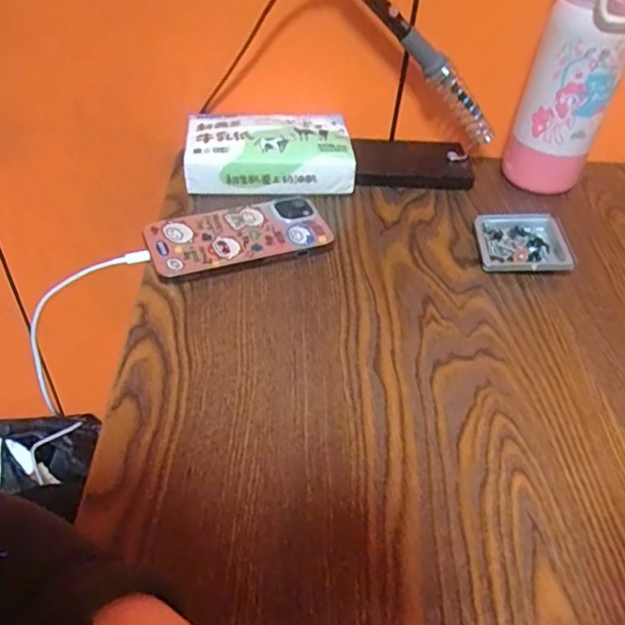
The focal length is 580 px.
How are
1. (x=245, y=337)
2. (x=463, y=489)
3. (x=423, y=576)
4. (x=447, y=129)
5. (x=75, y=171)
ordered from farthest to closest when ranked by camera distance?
(x=75, y=171), (x=447, y=129), (x=245, y=337), (x=463, y=489), (x=423, y=576)

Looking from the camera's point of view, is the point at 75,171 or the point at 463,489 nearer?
the point at 463,489

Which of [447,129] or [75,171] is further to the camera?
[75,171]

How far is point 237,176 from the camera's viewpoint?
1.567 feet

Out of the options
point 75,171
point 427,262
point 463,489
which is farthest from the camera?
point 75,171

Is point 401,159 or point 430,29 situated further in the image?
point 401,159

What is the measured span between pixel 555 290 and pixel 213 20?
345 mm

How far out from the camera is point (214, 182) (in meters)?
0.482

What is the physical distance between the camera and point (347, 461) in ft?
1.072

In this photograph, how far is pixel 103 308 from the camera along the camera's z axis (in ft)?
2.450

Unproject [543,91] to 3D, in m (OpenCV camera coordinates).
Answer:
(0.185, -0.177, 0.469)

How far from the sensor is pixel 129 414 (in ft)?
1.118

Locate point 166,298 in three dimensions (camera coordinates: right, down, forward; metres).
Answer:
(-0.105, -0.010, 0.415)

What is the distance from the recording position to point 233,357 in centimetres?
37.2

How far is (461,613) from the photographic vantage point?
0.895ft

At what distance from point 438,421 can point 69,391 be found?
0.640 m

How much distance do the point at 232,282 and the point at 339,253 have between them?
86 millimetres

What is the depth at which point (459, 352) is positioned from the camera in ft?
1.280

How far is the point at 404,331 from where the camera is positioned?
15.64 inches

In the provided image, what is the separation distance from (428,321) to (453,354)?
31 mm

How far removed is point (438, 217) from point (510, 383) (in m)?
0.175

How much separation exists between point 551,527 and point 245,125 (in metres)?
0.372

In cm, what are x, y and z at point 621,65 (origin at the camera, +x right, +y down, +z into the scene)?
(23.2, -18.6, 44.1)
